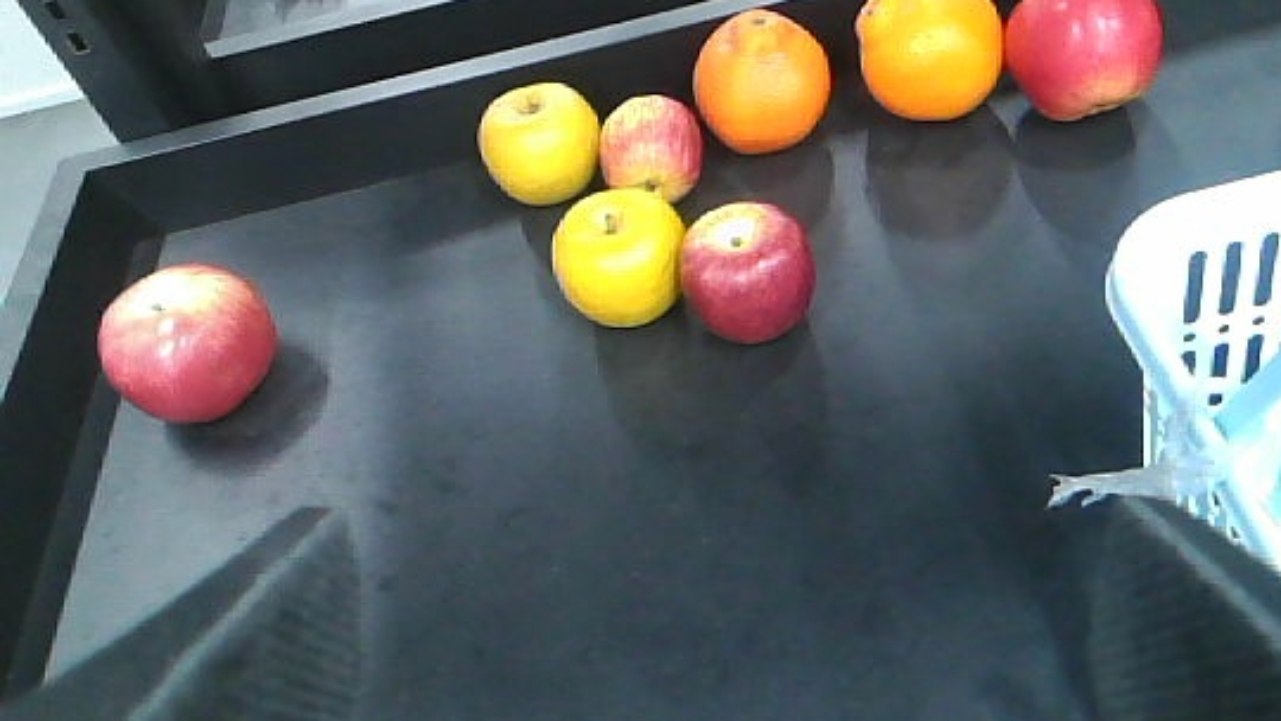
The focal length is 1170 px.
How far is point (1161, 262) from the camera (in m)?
0.491
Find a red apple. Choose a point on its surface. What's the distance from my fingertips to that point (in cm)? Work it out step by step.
Where the fingertips would meet: at (732, 583), depth ≈ 12.0 cm
Red apple: at (186, 337), depth ≈ 66.3 cm
Forward = object depth − fingertip depth = 66.3 − 12.0 = 54.3 cm
Right of the fingertips ≈ -30.5 cm
Down from the fingertips ≈ -0.4 cm
Straight-line distance = √(forward² + right² + down²) = √(54.3² + (-30.5)² + (-0.4)²) = 62.3 cm
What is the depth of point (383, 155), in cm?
83.6
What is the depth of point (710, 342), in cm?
68.6
